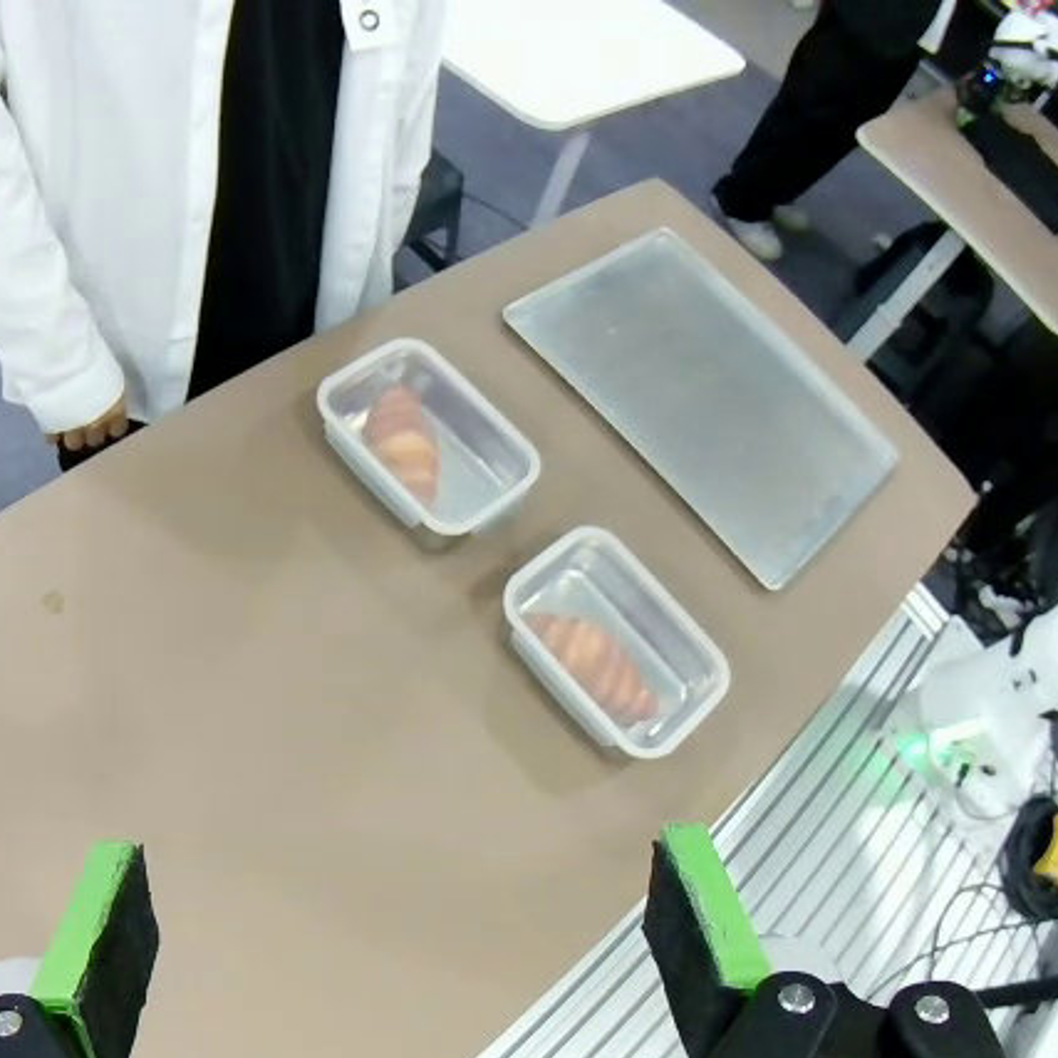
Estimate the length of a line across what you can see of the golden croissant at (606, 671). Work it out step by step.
True span ≈ 12.0 cm
Endpoints: (555, 614), (648, 717)
Span in the image = √((648 − 555)² + (717 − 614)²) = 139 px
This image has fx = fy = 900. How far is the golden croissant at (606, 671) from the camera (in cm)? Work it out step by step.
Depth = focal length × true span ÷ span in the image = 900 × 12.0 ÷ 139 = 77.7 cm
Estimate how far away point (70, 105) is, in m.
0.561
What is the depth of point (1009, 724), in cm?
86.5
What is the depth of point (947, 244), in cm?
159.8
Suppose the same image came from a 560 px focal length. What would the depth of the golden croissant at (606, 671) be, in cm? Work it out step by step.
Depth = focal length × true span ÷ span in the image = 560 × 12.0 ÷ 139 = 48.3 cm
